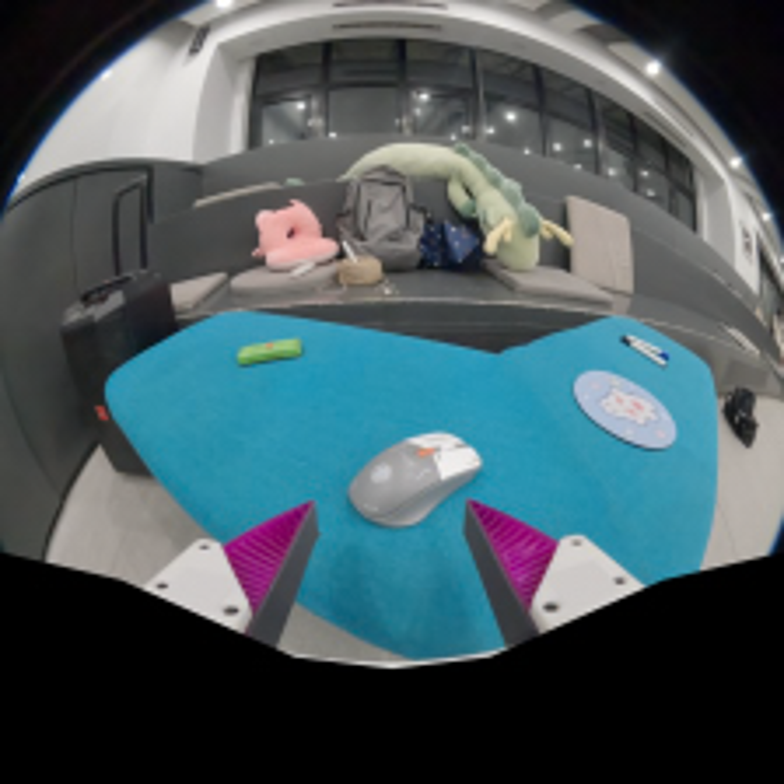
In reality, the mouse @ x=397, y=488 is 2.4 in wide.
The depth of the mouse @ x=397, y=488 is 9.2 in.
